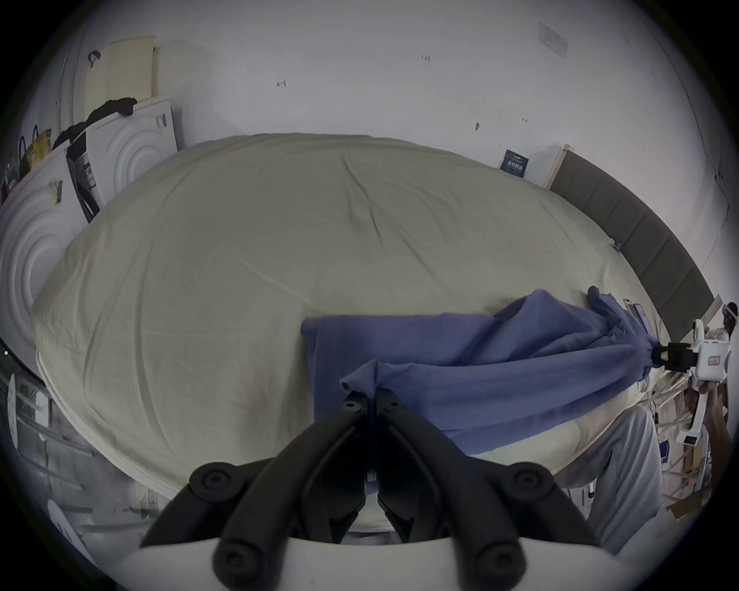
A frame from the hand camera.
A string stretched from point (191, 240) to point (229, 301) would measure 15.5 cm.
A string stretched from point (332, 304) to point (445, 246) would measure 18.4 cm.
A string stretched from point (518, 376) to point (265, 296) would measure 23.1 cm.
